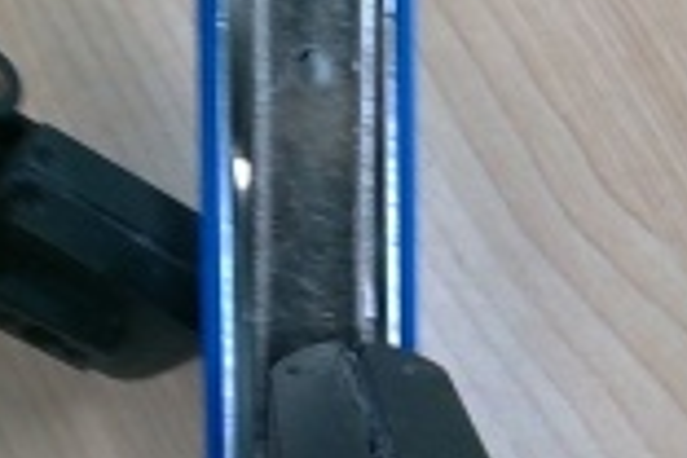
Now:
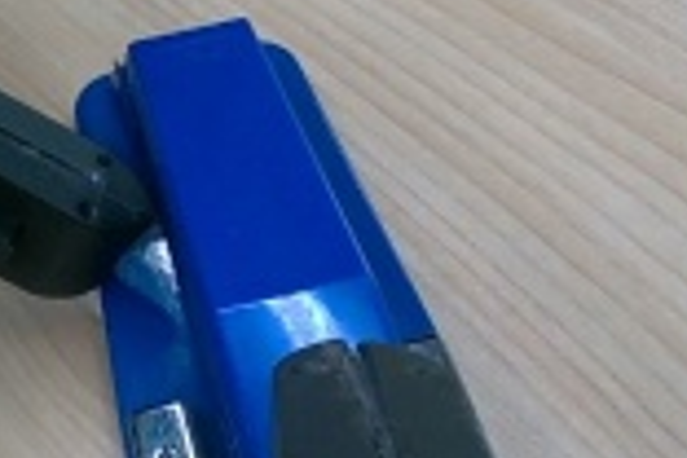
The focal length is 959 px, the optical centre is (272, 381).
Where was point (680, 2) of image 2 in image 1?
out of view
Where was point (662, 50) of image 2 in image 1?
out of view
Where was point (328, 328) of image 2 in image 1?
moved
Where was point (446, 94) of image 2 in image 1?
out of view
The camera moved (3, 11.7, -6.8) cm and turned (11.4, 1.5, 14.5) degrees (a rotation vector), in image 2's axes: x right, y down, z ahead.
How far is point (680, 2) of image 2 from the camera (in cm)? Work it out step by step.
Same point in image 1: out of view, so can't triangulate
Depth ≈ 22.1 cm
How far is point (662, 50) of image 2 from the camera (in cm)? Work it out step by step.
Same point in image 1: out of view, so can't triangulate
Depth ≈ 21.3 cm
